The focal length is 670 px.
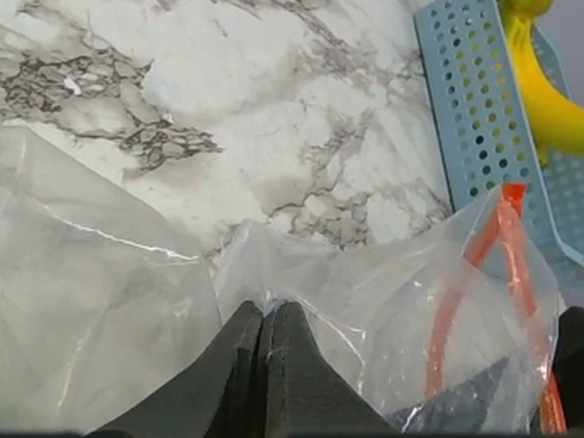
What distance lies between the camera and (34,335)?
0.237 metres

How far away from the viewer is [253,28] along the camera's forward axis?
423 millimetres

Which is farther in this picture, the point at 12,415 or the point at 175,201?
the point at 175,201

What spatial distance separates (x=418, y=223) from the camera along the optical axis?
0.525m

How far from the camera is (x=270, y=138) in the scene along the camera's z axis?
400 mm

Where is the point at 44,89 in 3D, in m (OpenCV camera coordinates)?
(-0.103, -0.054, 0.278)

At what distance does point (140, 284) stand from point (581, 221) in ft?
1.853

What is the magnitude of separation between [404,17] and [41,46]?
44.1 centimetres

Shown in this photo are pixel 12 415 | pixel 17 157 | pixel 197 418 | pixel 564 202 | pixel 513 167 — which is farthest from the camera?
pixel 564 202

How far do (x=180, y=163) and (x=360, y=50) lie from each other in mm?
265

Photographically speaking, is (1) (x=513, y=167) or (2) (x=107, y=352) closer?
(2) (x=107, y=352)

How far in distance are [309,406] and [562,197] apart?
0.704 m

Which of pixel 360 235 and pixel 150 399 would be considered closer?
pixel 150 399

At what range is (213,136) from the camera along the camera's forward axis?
357 millimetres

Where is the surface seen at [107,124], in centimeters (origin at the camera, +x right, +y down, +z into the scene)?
(-8.2, -4.2, 29.9)

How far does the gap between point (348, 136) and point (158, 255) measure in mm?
222

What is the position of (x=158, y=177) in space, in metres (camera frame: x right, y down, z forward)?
(-0.063, -0.019, 0.314)

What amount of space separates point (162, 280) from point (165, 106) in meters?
0.095

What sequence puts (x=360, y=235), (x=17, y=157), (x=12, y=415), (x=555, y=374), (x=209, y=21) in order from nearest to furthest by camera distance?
(x=12, y=415), (x=17, y=157), (x=555, y=374), (x=209, y=21), (x=360, y=235)

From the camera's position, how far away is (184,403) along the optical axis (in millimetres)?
87

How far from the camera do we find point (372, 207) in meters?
0.474

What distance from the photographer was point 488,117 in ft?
1.915

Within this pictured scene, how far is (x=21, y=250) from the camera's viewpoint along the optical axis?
24.4 cm
